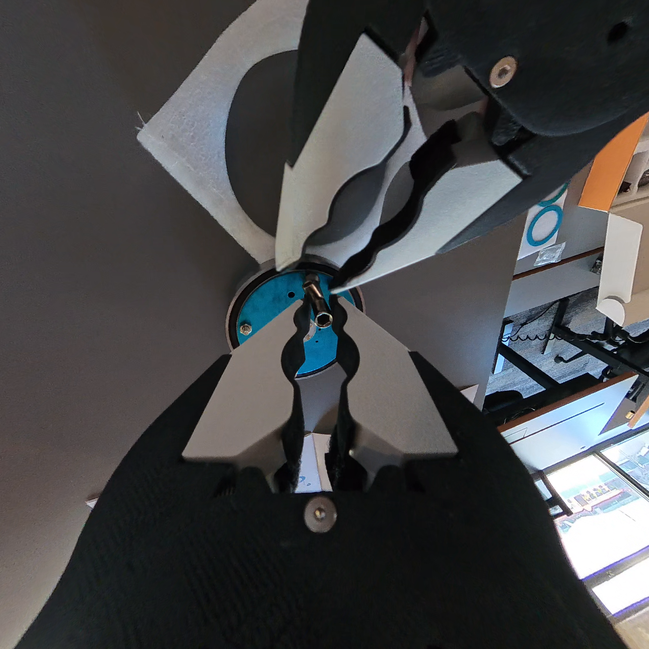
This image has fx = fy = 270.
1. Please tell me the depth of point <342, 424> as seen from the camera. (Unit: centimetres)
I'd estimate 7.8 cm.
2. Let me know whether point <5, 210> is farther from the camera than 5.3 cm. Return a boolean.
True
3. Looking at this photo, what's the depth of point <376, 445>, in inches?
It's 2.6 in away.
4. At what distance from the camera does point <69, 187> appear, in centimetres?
The camera is 13.3 cm from point <69, 187>.
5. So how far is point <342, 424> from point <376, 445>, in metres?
~0.013 m
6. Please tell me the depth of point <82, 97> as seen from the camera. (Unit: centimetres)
The depth is 11.9 cm.
